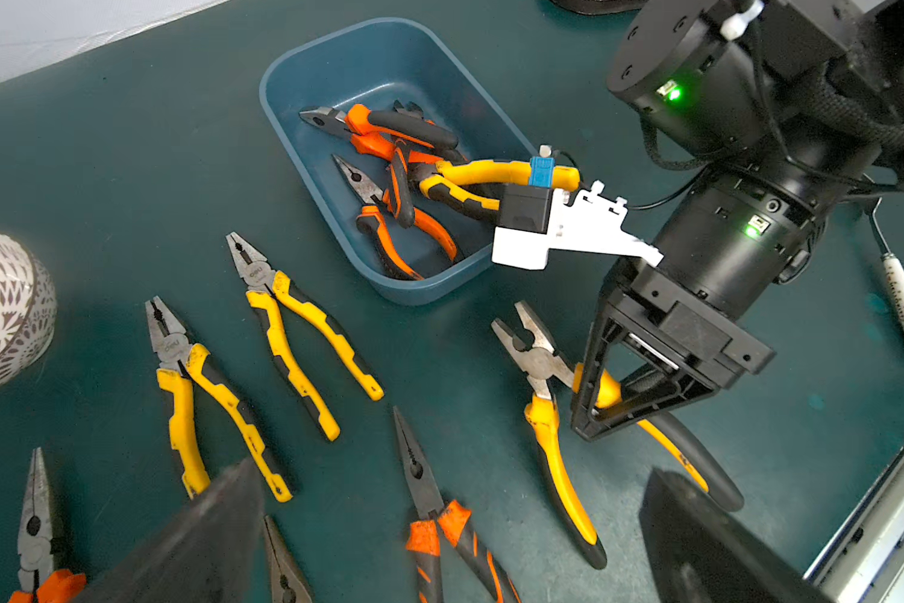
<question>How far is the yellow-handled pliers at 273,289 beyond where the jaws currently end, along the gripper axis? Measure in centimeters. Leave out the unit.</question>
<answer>21.2</answer>
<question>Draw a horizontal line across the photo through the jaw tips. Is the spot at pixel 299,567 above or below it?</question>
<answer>below</answer>
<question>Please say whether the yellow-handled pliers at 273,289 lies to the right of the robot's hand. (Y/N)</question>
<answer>N</answer>
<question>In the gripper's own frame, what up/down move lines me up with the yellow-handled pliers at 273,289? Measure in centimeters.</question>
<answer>down: 7.1</answer>
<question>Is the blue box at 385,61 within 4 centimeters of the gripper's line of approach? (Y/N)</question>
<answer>N</answer>
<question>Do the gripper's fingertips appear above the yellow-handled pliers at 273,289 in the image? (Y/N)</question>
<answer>N</answer>
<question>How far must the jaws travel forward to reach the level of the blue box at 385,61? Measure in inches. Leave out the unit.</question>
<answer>15.1</answer>
